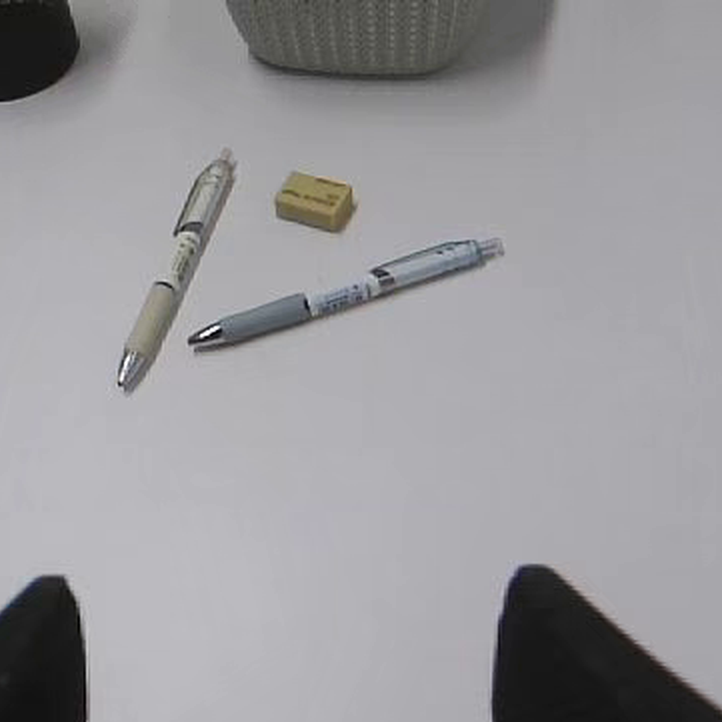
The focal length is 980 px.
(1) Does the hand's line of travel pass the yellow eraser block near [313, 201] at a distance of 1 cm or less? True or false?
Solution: False
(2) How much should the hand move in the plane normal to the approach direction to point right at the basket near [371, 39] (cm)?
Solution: You'd move 4.7 cm right and 5.3 cm up.
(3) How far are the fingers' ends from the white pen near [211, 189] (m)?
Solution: About 0.376 m.
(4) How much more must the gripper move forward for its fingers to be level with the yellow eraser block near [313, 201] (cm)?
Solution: Roughly 35.4 cm ahead of the tips.
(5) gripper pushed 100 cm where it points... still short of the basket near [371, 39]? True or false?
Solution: False
